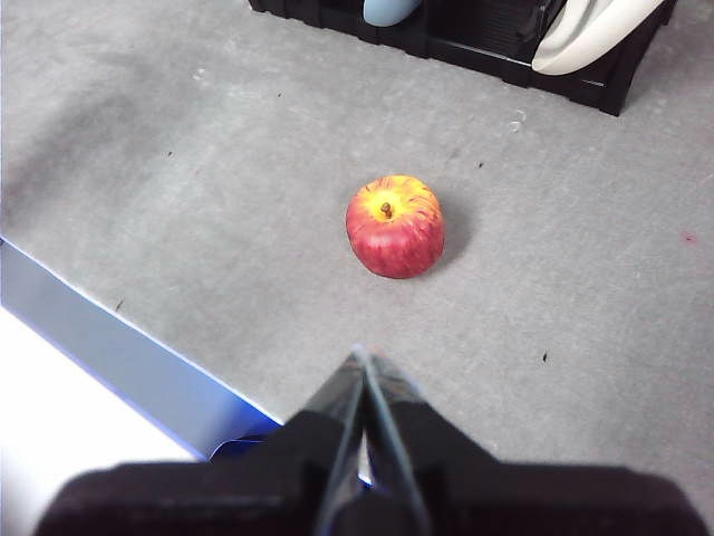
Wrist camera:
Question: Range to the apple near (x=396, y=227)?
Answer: About 337 millimetres.

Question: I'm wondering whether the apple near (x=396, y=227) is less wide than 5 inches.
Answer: yep

